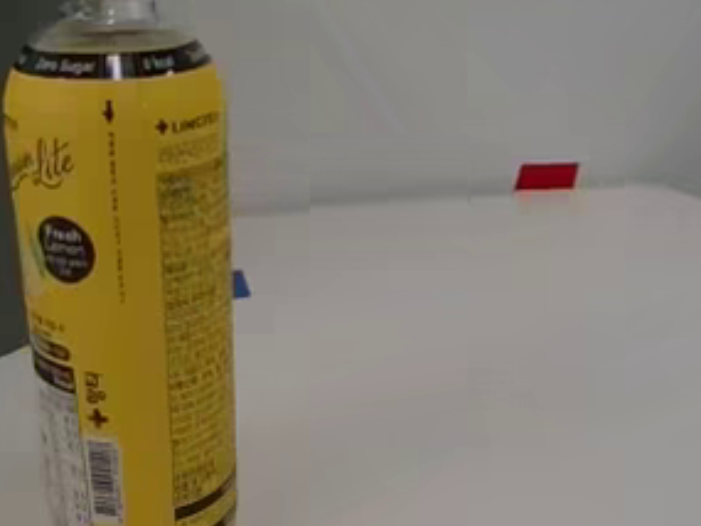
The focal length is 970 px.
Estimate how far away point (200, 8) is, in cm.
55.7
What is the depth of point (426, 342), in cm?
46.2
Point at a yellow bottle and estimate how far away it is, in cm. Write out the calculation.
Pixel: (124, 242)
Opposite edges: (19, 241), (230, 230)
Apparent size = √((230 - 19)² + (241 - 230)²) = 211 px
Real size ≈ 6.0 cm
Depth = focal length × real size / apparent size = 970 × 6.0 / 211 = 27.6 cm
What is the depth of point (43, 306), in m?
0.277
